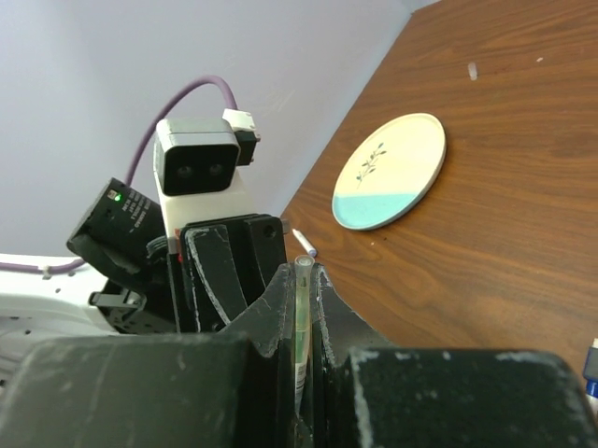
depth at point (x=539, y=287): 0.315 metres
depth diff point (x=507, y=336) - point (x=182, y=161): 0.119 metres
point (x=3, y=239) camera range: 0.614 metres
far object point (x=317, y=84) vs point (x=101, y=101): Point (x=317, y=84)
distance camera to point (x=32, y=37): 0.566 metres
